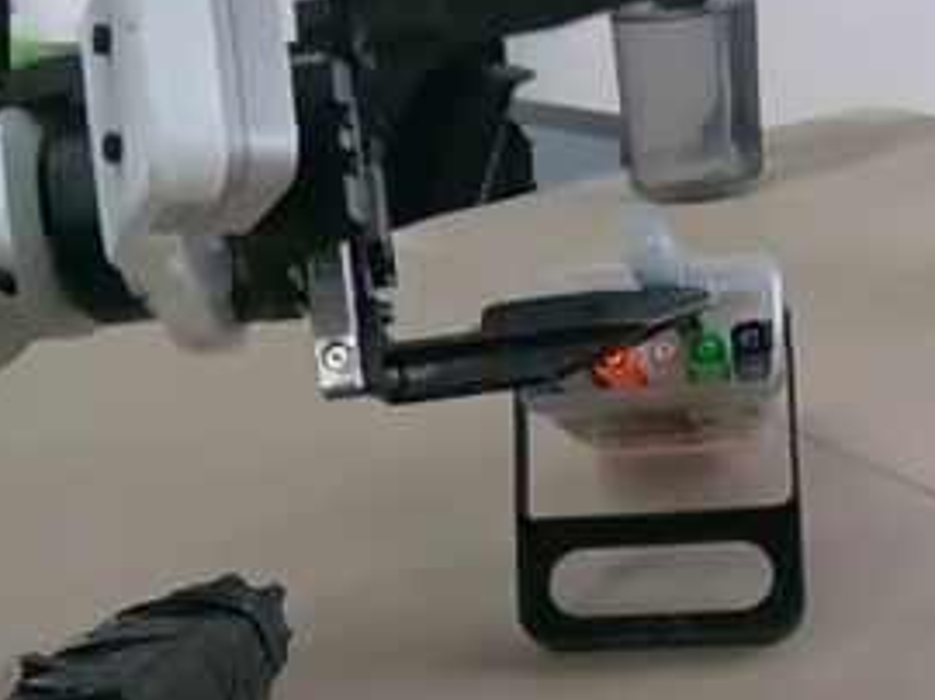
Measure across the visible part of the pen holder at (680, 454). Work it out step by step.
True span ≈ 7.9 cm
Endpoints: (515, 461), (799, 449)
Apparent span = √((799 − 515)² + (461 − 449)²) = 284 px
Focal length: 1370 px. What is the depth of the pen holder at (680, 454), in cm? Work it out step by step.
Depth = focal length × true span ÷ apparent span = 1370 × 7.9 ÷ 284 = 38.1 cm
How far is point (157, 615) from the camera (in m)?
0.095
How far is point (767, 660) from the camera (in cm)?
35.9
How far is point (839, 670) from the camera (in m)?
0.350
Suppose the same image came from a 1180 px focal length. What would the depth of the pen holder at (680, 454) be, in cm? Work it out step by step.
Depth = focal length × true span ÷ apparent span = 1180 × 7.9 ÷ 284 = 32.8 cm
